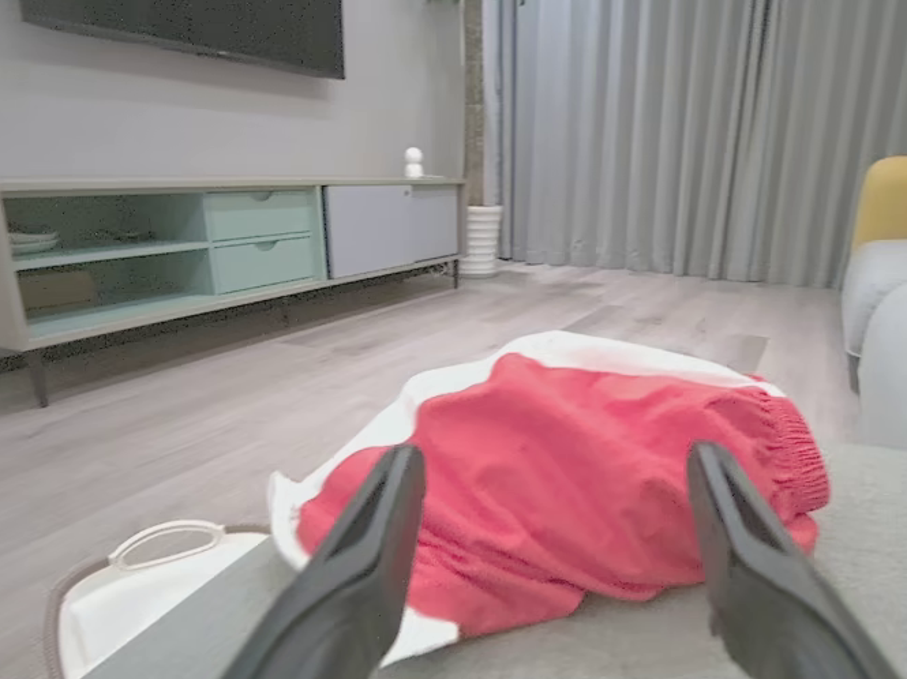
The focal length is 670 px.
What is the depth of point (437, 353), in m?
2.113
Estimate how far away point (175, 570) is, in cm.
78.6
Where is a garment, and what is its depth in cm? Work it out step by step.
Position in the image: (555, 427)
Edges: (511, 344), (575, 608)
Apparent size = √((575 - 511)² + (608 - 344)²) = 272 px
Real size ≈ 13.0 cm
Distance from the camera = focal length × real size / apparent size = 670 × 13.0 / 272 = 32.0 cm
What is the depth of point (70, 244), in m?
1.715
